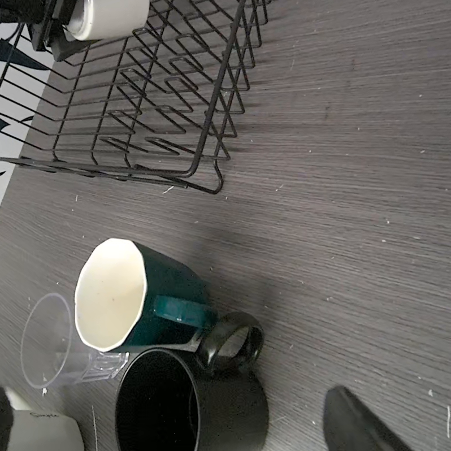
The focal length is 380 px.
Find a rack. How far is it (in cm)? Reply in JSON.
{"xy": [142, 103], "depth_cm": 53.8}
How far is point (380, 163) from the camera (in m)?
0.32
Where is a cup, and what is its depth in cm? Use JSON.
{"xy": [119, 309], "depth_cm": 35.0}
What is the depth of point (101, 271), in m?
0.34
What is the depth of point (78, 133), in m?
0.62
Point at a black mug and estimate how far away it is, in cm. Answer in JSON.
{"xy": [217, 432], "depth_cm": 25.4}
